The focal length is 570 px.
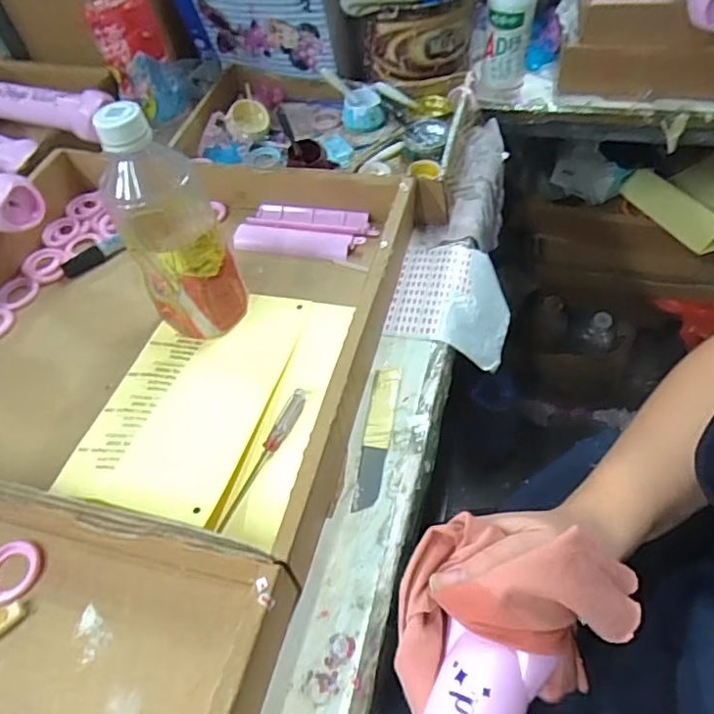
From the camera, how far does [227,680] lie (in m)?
0.284

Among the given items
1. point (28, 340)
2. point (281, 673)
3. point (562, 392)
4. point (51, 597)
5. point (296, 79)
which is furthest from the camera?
point (562, 392)

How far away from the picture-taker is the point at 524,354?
1003 millimetres

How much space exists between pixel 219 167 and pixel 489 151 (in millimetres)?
279

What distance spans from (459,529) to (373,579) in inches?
4.63

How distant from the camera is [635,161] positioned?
2.838 ft

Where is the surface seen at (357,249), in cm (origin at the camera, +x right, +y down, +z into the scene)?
(0.1, -9.9, 52.3)

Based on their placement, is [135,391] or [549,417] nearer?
[135,391]

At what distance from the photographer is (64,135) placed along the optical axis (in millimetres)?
592

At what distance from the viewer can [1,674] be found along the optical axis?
341 millimetres

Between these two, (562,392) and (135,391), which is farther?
(562,392)

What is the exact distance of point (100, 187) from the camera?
606 millimetres

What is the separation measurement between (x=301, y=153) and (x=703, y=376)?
1.367ft

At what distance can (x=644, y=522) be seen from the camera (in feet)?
0.964

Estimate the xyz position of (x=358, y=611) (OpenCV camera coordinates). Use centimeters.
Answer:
(0.1, 15.2, 35.0)

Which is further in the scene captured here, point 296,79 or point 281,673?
point 296,79

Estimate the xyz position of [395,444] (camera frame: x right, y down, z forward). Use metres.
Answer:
(0.028, 0.062, 0.413)

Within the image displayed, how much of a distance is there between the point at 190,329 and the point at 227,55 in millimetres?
376

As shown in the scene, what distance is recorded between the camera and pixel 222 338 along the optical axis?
0.469 metres

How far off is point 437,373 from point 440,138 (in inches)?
11.22

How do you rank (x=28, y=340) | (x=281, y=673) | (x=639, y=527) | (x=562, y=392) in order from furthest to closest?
(x=562, y=392)
(x=28, y=340)
(x=281, y=673)
(x=639, y=527)

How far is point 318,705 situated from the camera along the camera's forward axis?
322 mm

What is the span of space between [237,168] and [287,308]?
154 millimetres
